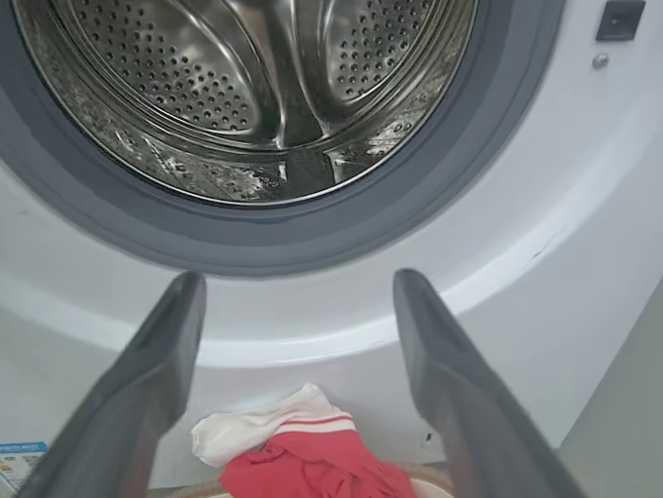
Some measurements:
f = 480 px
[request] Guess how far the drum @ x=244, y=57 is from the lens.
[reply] 0.636m
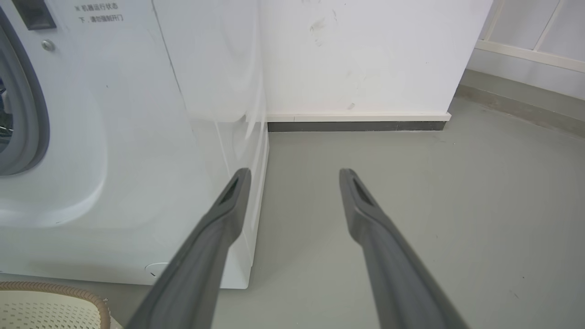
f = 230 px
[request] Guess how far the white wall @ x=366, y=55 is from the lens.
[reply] 0.718m
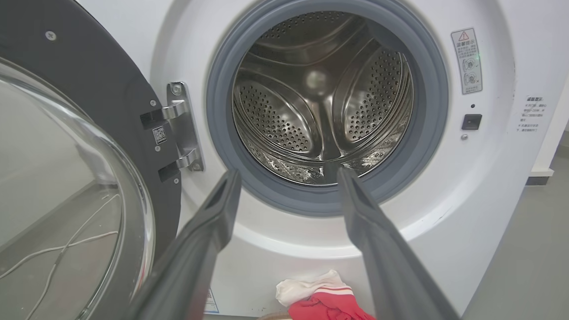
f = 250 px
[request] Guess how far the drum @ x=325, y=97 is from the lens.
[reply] 0.723m
